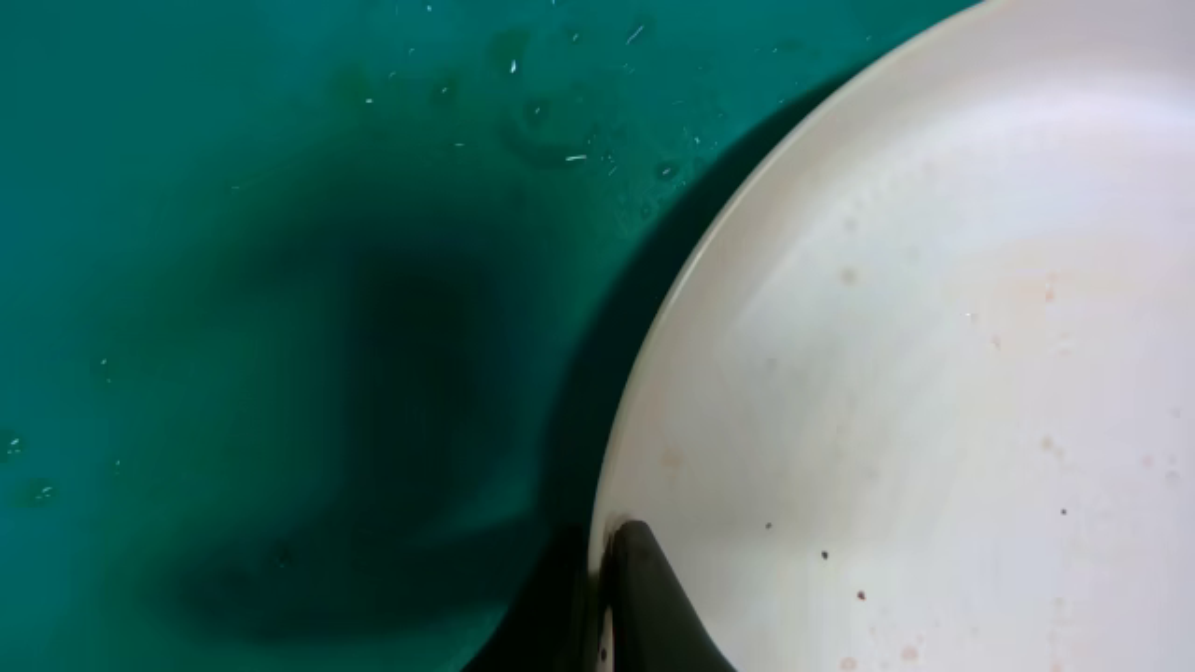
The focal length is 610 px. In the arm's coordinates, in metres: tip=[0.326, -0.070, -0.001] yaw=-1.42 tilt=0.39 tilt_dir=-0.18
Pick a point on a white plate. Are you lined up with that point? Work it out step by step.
White plate: pixel (906, 409)
Spot straight below the gripper: (590, 538)
Gap right in the image ≈ 0.055 m
Gap up in the image ≈ 0.021 m
Image right, in the arm's axes = (cos(yaw), sin(yaw)) = (cos(-1.42), sin(-1.42)) = (0.150, -0.989)
Image up, in the arm's axes = (-sin(yaw), cos(yaw)) = (0.989, 0.150)
Move = gap right · image right + gap up · image up = 0.055 · (0.150, -0.989) + 0.021 · (0.989, 0.150) = (0.029, -0.051) m
Goal = tip + move = (0.326, -0.070) + (0.029, -0.051) = (0.355, -0.121) m
Length of the move = √(0.029² + (-0.051)²) = 0.059 m
Lined up (within 0.02 m)? 0.059 ≥ 0.02, so no
